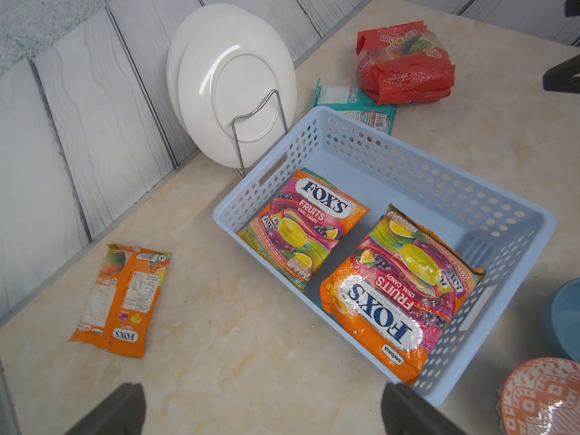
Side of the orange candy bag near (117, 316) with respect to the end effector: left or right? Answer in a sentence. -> In the photo, the orange candy bag near (117, 316) is found to the left of the gripper.
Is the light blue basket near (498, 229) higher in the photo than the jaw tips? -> Yes.
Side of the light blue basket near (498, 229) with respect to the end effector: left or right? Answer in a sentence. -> In the photo, the light blue basket near (498, 229) is found to the right of the gripper.
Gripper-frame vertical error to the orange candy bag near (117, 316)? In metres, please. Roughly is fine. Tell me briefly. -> The gripper should go 0.20m down.
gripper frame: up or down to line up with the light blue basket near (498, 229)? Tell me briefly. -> You'd move down.
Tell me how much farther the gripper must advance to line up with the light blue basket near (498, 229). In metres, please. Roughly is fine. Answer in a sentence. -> The forward distance from the fingertips along the gripper's axis to the light blue basket near (498, 229) is 0.24m.
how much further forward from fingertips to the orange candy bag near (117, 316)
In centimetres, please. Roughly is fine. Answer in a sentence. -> Measured along the approach axis, the fingertips are short of the orange candy bag near (117, 316) by 26cm.
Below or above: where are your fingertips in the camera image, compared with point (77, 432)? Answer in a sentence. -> In the camera image, the fingertips are above point (77, 432).
